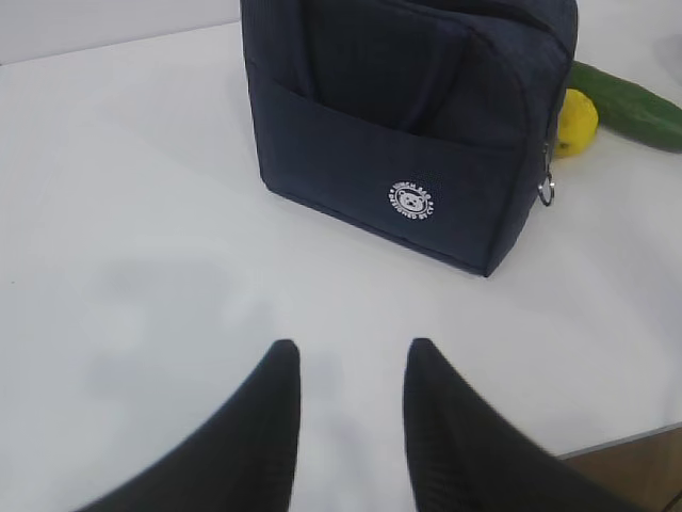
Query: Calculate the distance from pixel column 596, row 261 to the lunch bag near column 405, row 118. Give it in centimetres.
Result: 21 cm
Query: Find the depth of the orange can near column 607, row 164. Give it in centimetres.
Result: I can't answer that: there isn't an orange can in the photo.
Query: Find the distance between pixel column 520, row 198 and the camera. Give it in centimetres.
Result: 34 cm
